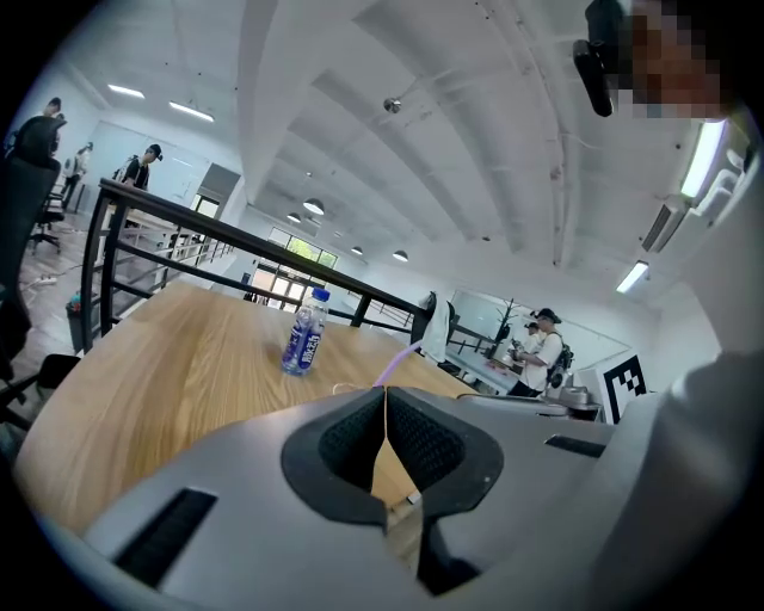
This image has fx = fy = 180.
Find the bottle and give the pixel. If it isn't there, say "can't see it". (x=303, y=332)
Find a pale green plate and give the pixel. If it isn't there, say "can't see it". can't see it
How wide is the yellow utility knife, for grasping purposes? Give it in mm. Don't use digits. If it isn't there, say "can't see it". can't see it
